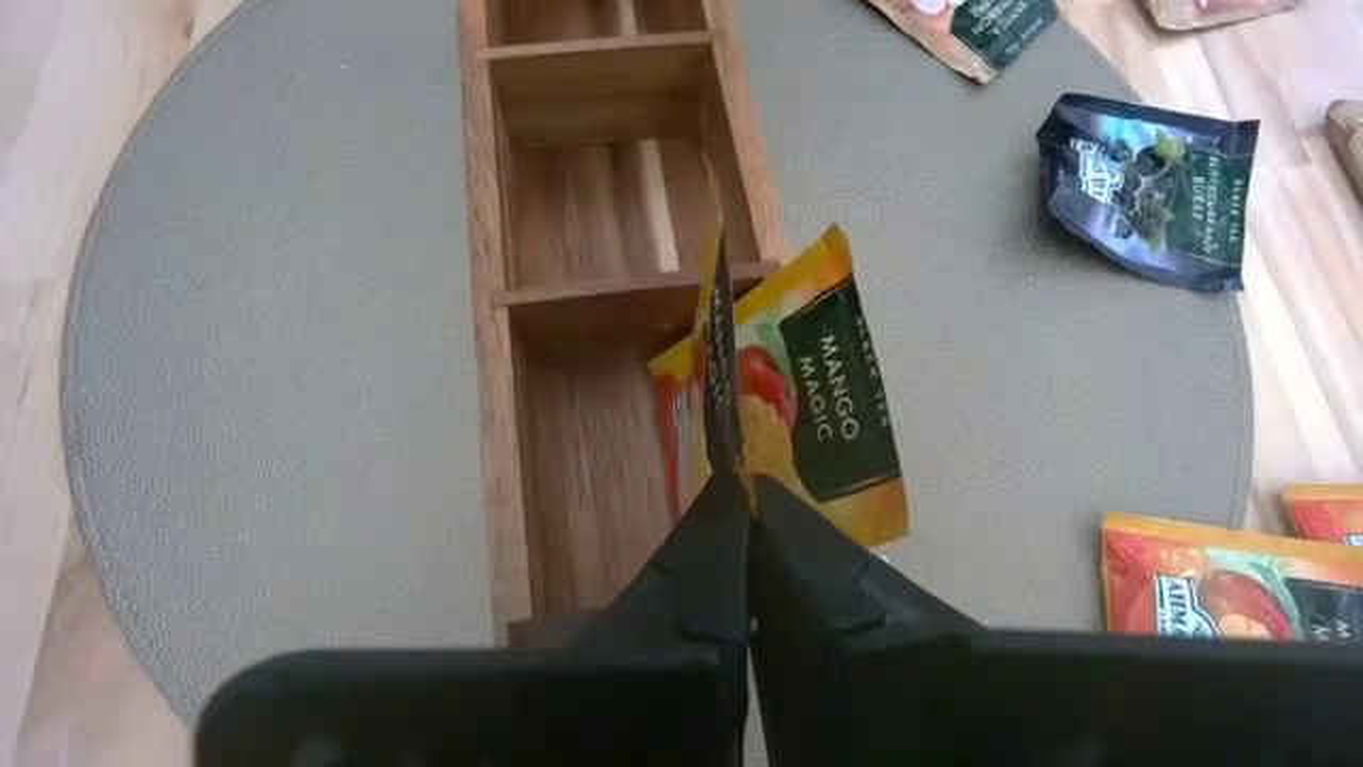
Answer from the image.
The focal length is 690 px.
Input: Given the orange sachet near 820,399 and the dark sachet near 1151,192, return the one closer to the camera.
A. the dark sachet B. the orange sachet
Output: B
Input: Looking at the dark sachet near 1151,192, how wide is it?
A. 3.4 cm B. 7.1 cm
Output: B
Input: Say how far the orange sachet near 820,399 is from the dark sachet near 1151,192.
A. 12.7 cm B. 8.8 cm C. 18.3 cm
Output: C
